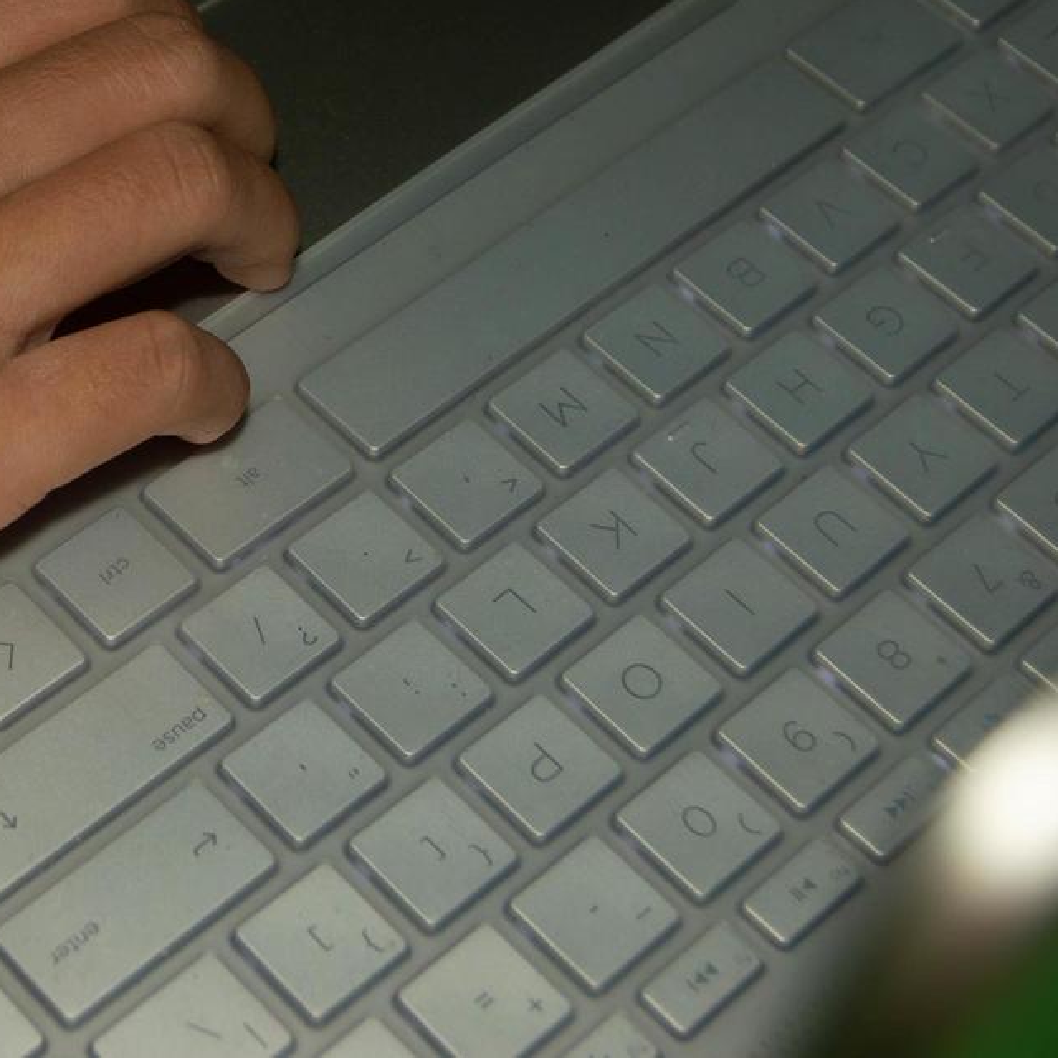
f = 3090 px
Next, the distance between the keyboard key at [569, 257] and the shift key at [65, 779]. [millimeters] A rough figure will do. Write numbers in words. one hundred eleven millimetres
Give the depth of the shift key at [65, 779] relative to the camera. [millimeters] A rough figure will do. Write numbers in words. four hundred millimetres
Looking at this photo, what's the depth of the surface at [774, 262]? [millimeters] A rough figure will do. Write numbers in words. four hundred forty-eight millimetres
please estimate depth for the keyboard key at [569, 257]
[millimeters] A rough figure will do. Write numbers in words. four hundred forty-nine millimetres
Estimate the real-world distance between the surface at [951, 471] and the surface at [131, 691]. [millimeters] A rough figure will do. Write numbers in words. one hundred nineteen millimetres
